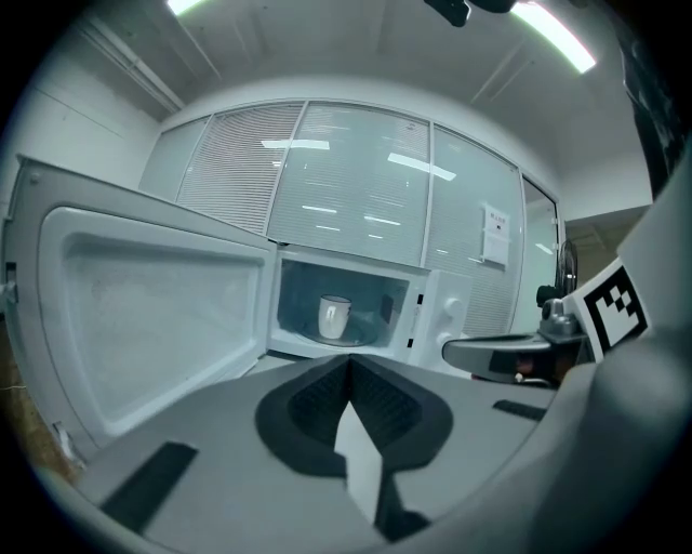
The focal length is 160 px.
From the camera's point of view, is point <273, 205> or point <197, 279> farther away? Tell me briefly.
The more distant is point <273, 205>.

For the log: distance between point <273, 205> and point <386, 272>? Answer in cm. Round it. Tell me briefly.
About 102 cm.

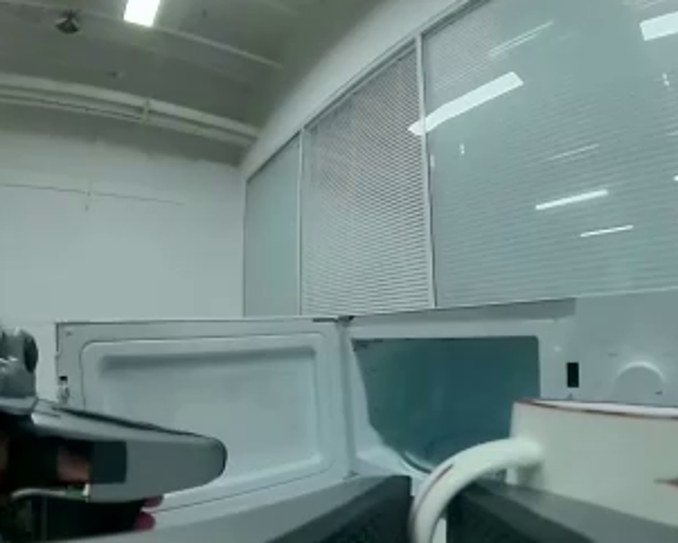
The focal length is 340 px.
From the camera's point of view, is point <591, 485> or point <354, 111> farther away? Tell me briefly.
The more distant is point <354, 111>.

For the log: distance between point <293, 472> and point <645, 233>? Answer in cm. Round it. Tell me briefly.
About 96 cm.

